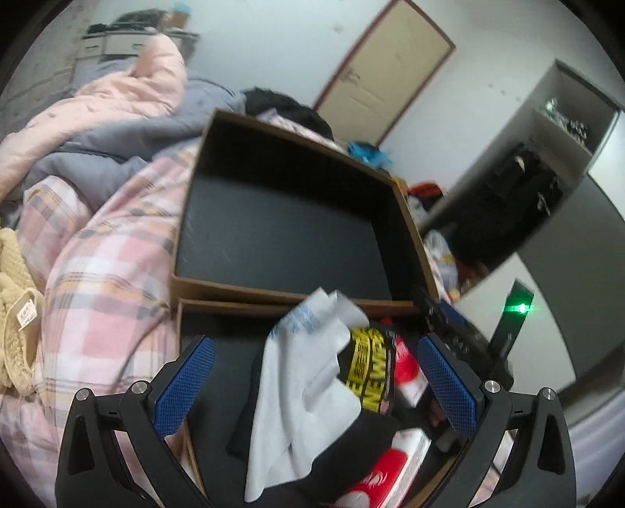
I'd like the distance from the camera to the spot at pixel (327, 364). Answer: 16.6 cm
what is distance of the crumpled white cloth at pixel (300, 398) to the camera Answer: 15.3 cm
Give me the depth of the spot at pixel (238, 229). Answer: 26.8 cm
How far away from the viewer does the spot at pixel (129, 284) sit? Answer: 14.7 cm
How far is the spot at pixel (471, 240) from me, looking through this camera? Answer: 122.0 cm
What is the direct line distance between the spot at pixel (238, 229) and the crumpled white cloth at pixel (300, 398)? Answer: 19.6 cm
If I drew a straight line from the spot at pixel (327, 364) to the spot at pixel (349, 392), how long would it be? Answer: 3.4 cm
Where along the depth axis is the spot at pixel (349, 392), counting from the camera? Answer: 17.2 cm
